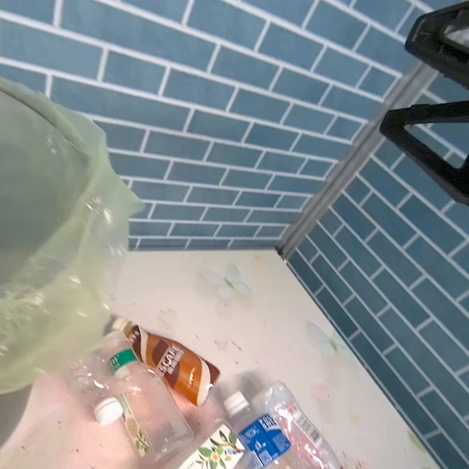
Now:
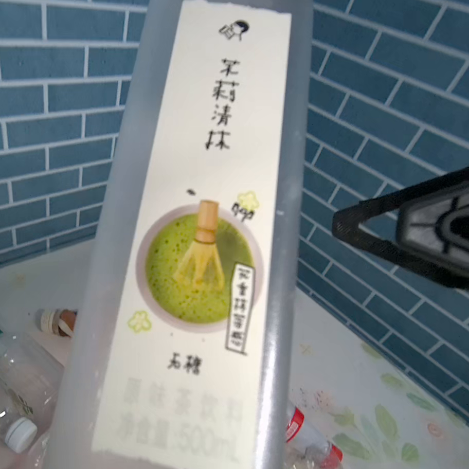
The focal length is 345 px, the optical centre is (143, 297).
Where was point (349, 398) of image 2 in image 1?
out of view
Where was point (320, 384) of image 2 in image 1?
[362, 455]
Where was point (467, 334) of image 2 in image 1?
out of view
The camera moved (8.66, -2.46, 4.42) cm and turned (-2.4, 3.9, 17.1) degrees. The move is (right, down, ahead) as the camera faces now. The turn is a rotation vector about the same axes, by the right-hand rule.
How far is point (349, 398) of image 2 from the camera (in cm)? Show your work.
Same point in image 1: out of view, so can't triangulate
Estimated depth ≈ 53.7 cm
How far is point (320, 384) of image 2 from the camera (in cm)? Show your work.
Same point in image 1: (362, 455)
Lens distortion: small, but non-square pixels can throw off triangulation
Estimated depth ≈ 54.5 cm
